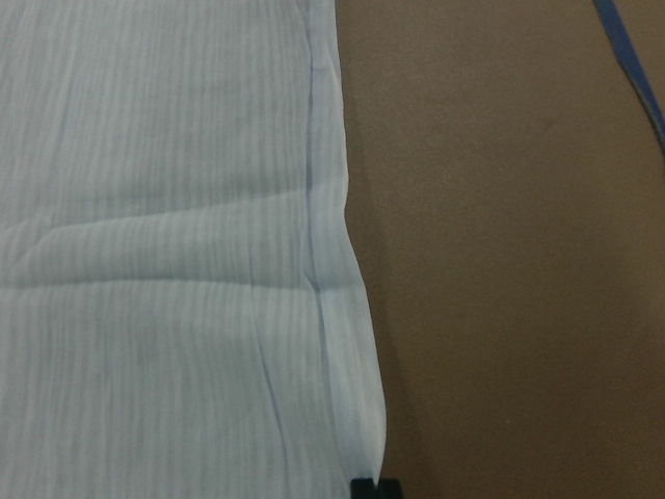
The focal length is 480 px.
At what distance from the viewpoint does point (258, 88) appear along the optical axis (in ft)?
0.739

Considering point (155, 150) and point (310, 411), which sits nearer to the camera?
point (310, 411)

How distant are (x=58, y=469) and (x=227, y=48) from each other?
0.194m

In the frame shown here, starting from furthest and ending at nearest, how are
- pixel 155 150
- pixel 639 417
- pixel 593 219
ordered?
pixel 155 150 → pixel 593 219 → pixel 639 417

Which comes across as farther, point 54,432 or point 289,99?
point 289,99

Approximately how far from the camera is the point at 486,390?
0.168 m

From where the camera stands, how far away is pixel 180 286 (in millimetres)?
187

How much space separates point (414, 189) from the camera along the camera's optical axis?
20.0 centimetres

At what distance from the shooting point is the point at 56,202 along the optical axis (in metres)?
0.207

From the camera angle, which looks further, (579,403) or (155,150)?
(155,150)

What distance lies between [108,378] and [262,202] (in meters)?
0.089

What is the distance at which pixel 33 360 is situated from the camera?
0.180m

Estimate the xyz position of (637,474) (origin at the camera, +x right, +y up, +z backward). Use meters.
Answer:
(0.098, -0.073, -0.155)

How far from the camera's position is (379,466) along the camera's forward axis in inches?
6.20

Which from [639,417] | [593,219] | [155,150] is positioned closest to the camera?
[639,417]

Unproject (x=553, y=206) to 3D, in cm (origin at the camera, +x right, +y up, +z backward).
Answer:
(8.8, 1.7, -19.4)

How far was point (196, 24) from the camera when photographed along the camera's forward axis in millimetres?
245

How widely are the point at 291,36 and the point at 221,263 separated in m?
0.122

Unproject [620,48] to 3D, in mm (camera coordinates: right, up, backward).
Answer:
(134, 93, -223)

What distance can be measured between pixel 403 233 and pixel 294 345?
0.203 feet

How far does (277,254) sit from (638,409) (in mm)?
139

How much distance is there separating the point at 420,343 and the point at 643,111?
144 millimetres

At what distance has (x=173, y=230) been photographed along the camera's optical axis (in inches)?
7.77
